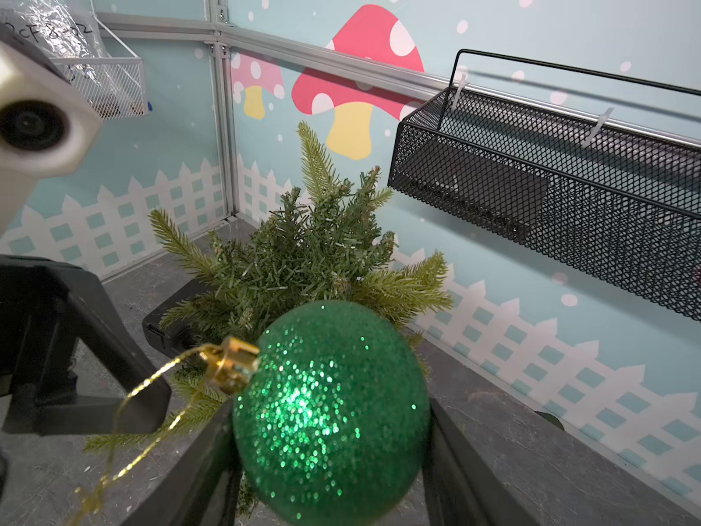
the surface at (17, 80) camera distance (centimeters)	8
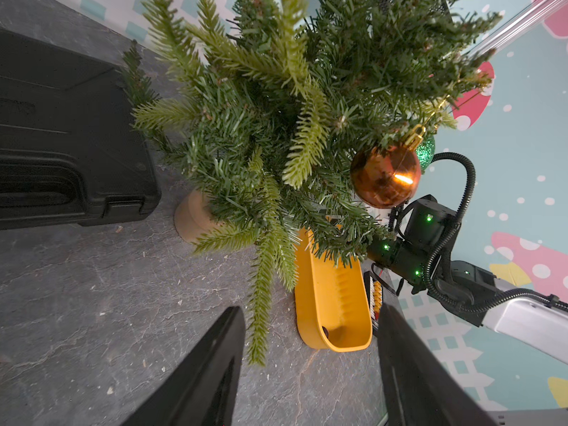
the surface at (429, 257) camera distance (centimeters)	34
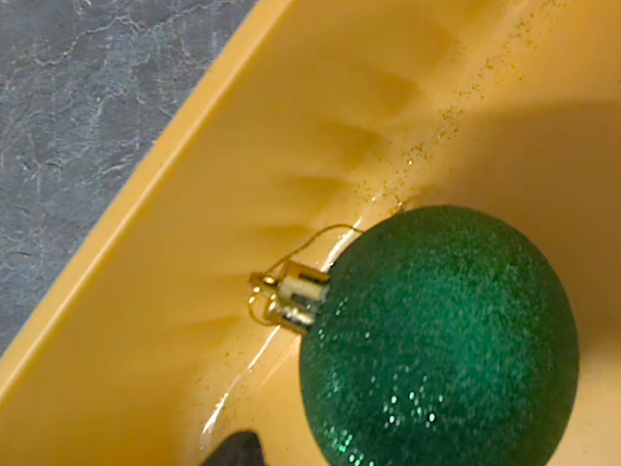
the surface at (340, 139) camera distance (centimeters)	16
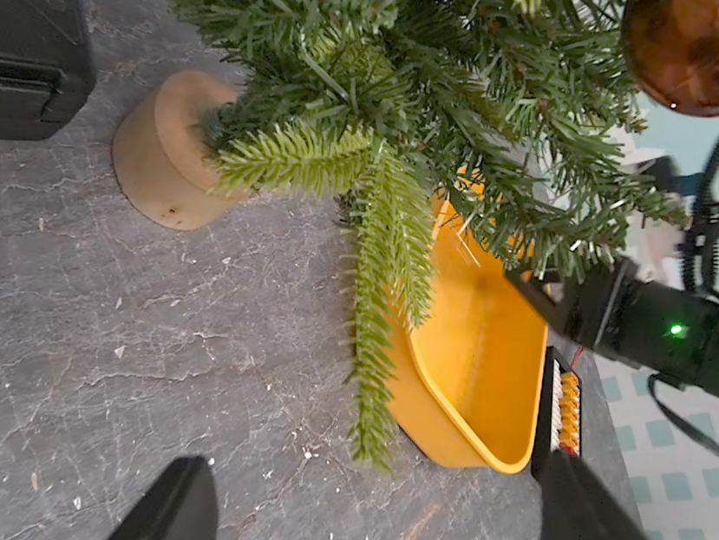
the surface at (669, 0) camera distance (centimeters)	15
